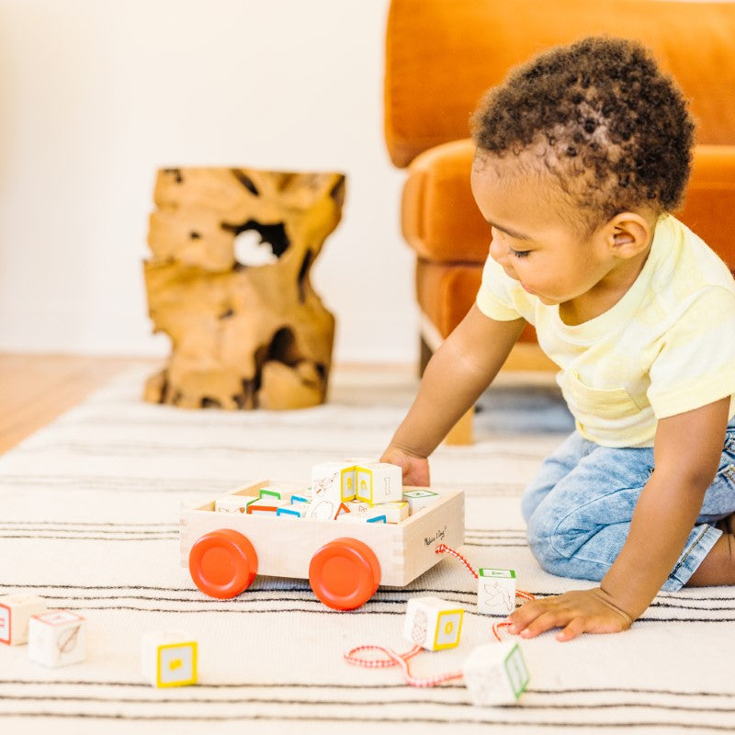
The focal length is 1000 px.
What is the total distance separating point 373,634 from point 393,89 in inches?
59.3

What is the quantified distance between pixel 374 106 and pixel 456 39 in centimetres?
78

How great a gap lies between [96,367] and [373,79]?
43.9 inches

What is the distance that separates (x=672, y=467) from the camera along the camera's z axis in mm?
854

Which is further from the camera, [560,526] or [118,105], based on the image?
[118,105]

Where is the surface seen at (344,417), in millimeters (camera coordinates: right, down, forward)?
(-46, 98, 1962)

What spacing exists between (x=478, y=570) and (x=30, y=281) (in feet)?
7.48

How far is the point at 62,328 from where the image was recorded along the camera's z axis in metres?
2.95

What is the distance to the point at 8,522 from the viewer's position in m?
1.16

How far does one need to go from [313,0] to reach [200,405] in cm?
135

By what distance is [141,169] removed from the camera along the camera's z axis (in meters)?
2.88

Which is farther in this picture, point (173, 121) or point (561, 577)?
point (173, 121)

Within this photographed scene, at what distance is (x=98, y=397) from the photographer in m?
2.11

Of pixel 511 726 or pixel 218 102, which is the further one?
pixel 218 102

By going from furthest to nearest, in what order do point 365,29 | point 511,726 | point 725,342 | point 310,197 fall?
point 365,29, point 310,197, point 725,342, point 511,726

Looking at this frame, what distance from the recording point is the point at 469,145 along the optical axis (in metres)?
1.67

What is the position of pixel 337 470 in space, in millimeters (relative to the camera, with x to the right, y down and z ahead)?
(-29, 100, 963)

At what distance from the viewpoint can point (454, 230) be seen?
160cm

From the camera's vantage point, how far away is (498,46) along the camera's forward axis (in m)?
2.08

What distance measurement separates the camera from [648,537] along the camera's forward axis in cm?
85

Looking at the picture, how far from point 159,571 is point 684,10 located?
5.67 ft

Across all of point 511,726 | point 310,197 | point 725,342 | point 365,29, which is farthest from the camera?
point 365,29

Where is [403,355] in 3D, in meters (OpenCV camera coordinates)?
(0.11, -0.04, 2.96)
